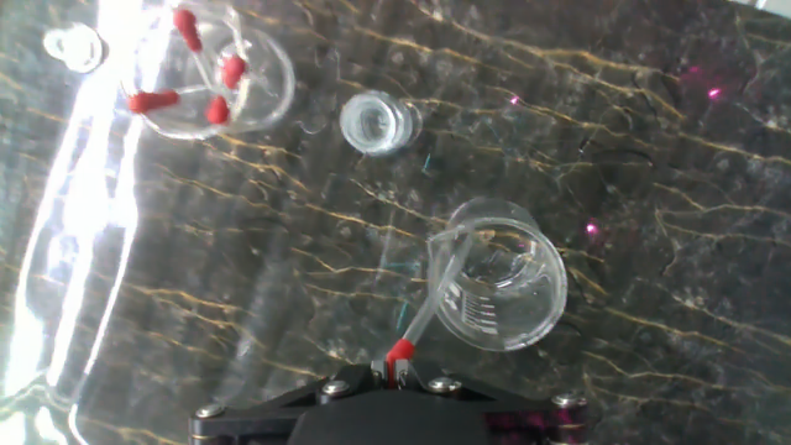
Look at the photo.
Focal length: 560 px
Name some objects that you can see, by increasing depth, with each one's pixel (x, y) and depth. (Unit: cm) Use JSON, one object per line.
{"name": "clear glass beaker", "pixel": [509, 291], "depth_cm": 45.0}
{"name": "clear glass beaker", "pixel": [160, 61], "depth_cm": 45.8}

